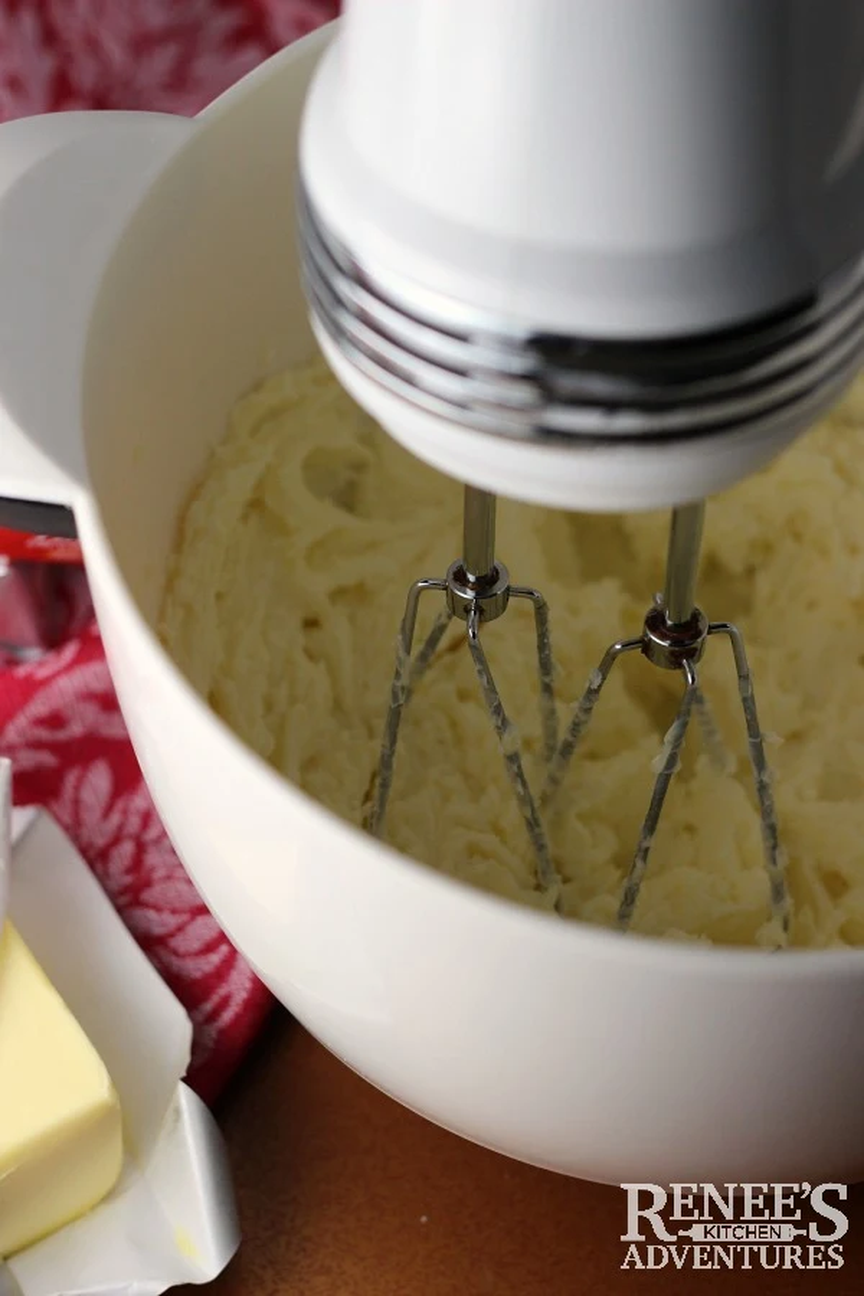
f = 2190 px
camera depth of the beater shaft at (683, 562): 0.473 meters
